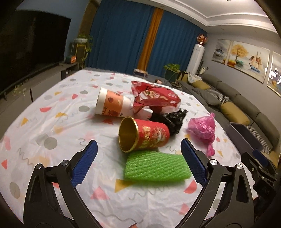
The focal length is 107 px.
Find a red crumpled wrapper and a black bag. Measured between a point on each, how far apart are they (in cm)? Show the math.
Red crumpled wrapper: at (154, 96), depth ≈ 25.4 cm
Black bag: at (168, 119), depth ≈ 23.7 cm
Difference across the image ≈ 6.2 cm
Depth difference = 25.4 - 23.7 = 1.7 cm
Straight-line distance = √(difference across the image² + depth difference²) = √(6.2² + 1.7²) = 6.4 cm
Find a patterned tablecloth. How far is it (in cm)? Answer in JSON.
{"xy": [53, 112], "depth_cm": 21.3}
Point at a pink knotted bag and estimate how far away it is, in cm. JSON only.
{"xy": [203, 128], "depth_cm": 26.3}
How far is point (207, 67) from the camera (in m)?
2.646
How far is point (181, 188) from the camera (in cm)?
14.8
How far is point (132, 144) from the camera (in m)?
0.197
